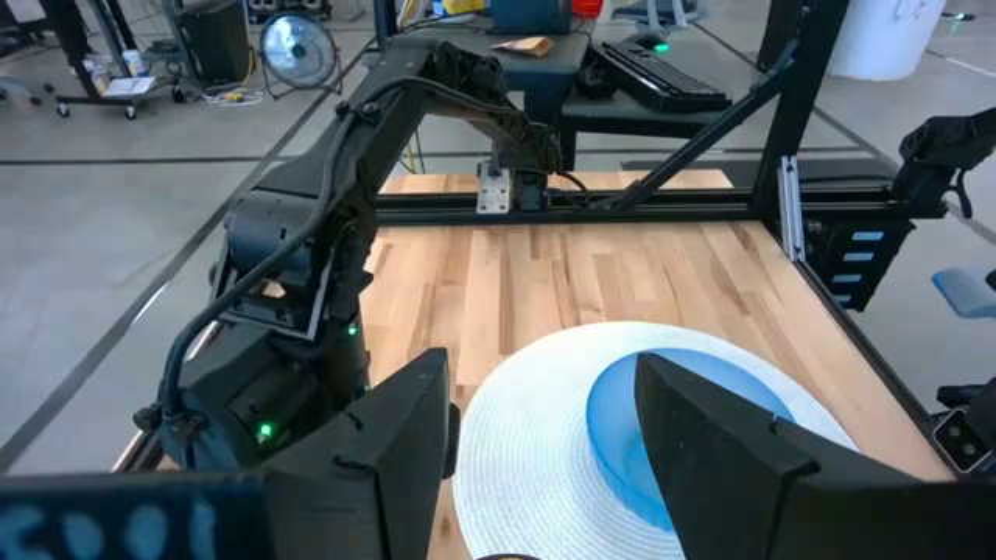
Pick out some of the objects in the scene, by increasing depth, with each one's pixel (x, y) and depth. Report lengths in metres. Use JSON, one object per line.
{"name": "white round placemat", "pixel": [528, 479], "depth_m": 0.447}
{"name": "blue bowl", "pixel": [620, 451], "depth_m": 0.449}
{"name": "black keyboard", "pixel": [635, 69], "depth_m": 1.072}
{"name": "white bucket", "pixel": [878, 39], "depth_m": 3.409}
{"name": "small round fan", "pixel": [298, 50], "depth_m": 3.586}

